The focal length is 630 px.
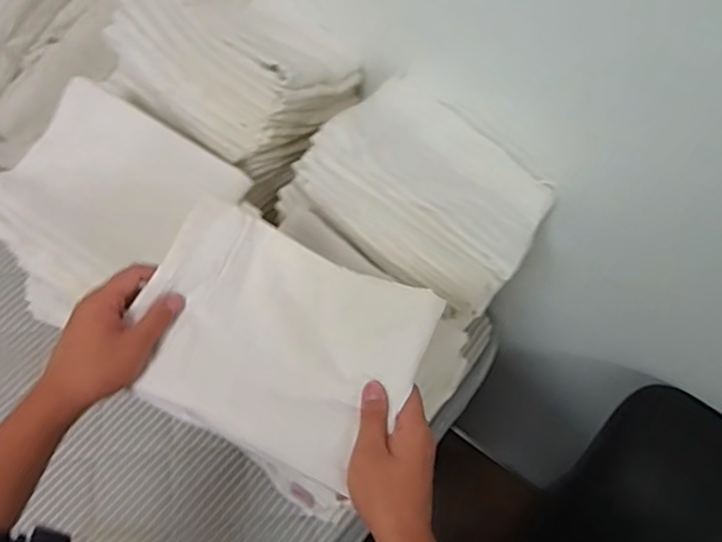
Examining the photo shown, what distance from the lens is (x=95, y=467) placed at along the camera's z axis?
2.869ft

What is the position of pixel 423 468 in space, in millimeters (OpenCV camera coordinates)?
(51, 162, 514)

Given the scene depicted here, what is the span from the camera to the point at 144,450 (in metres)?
0.893

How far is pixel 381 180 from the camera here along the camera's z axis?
28.47 inches

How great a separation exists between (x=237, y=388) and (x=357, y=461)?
0.134m

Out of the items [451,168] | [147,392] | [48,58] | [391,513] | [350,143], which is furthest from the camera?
[48,58]

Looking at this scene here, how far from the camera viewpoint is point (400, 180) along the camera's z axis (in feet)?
2.348

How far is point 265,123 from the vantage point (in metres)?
0.768

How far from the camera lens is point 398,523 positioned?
49.8cm

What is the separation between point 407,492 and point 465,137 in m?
0.462

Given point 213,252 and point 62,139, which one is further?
point 62,139

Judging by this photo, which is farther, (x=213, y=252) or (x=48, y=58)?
(x=48, y=58)

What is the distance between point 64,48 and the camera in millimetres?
1078

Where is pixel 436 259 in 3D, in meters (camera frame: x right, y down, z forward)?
(0.091, -0.014, 0.753)

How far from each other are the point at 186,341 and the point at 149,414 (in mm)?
395

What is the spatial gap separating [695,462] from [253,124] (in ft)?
2.953

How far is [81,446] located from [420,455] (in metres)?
0.581

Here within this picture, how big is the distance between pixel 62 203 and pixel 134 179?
92mm

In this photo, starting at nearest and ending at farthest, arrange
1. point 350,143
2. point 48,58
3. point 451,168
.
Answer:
point 350,143, point 451,168, point 48,58

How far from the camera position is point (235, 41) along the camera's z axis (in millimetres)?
738

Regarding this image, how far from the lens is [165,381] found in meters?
0.557

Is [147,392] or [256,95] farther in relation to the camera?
[256,95]

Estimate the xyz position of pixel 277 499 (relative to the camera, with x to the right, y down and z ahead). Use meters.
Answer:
(-0.114, 0.315, 0.865)
